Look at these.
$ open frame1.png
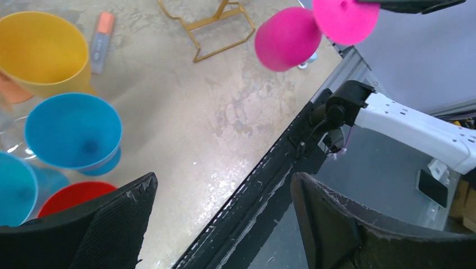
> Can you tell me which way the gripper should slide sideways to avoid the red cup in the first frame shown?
right
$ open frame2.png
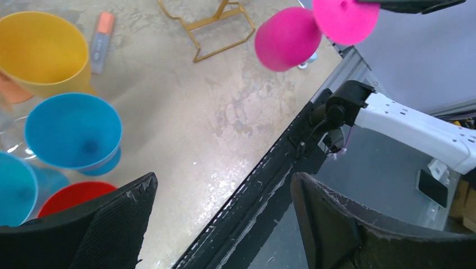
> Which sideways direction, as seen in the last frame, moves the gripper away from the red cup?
right
